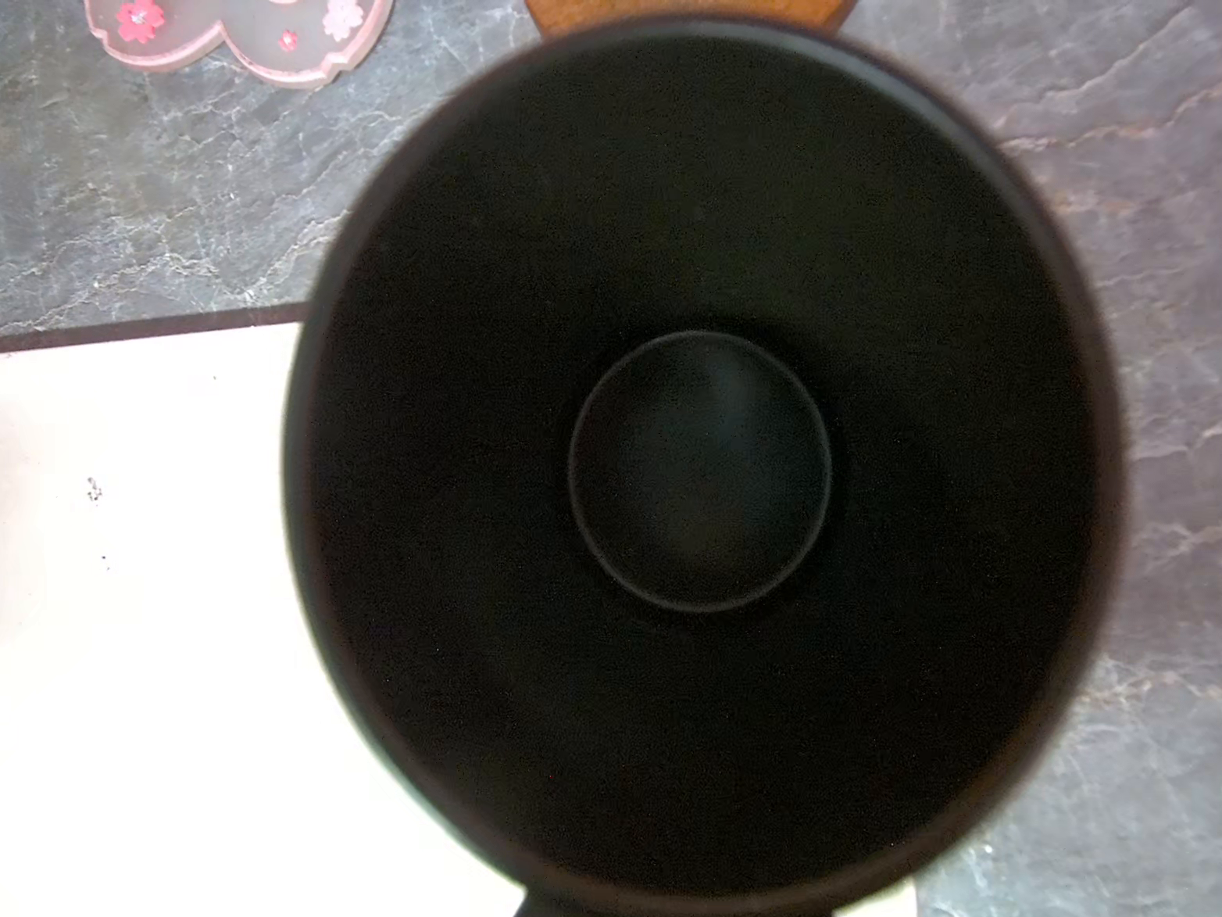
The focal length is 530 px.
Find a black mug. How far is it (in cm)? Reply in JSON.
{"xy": [702, 444], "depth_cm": 13.8}
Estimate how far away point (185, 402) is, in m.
0.17
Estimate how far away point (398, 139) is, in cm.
17.0
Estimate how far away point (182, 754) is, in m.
0.17
